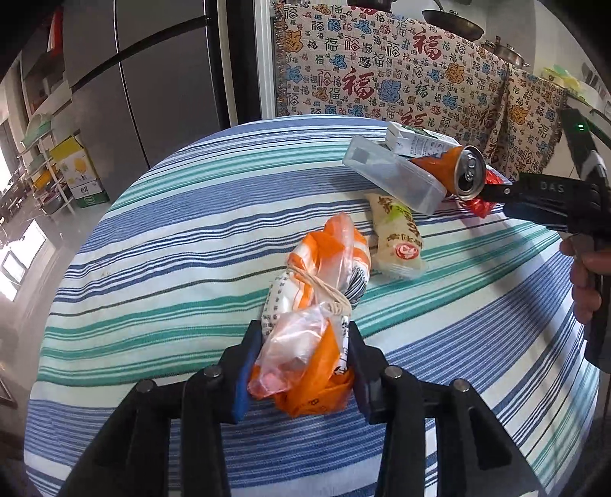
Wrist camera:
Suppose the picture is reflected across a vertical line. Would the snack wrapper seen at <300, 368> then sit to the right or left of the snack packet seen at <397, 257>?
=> Right
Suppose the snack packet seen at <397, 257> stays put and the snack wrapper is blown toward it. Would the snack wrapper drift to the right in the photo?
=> Yes
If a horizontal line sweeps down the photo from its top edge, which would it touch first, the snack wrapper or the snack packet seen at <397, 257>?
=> The snack packet
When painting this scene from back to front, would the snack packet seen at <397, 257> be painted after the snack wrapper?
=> No
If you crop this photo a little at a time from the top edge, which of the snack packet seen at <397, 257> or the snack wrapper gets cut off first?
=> The snack packet
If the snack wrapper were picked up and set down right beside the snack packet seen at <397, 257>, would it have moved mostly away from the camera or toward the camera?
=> Away from the camera
